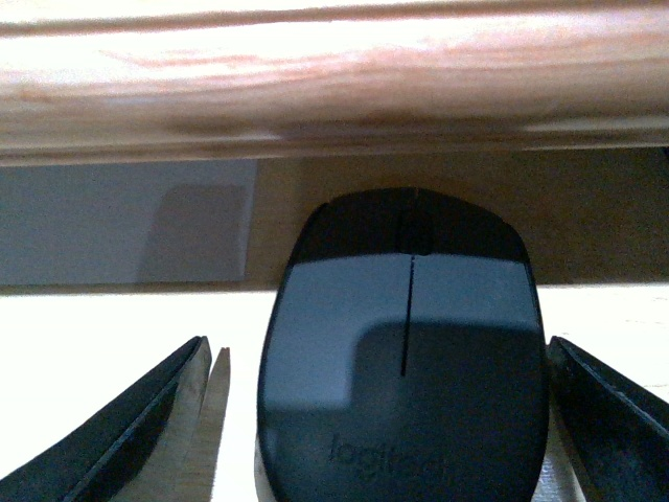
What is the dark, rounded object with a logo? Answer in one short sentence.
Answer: It is a Logitech computer mouse.
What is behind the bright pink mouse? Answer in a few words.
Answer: The mouse is black, not pink.
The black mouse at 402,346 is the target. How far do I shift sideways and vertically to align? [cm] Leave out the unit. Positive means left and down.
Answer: (-0.6, -1.2)
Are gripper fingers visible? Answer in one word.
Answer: Yes
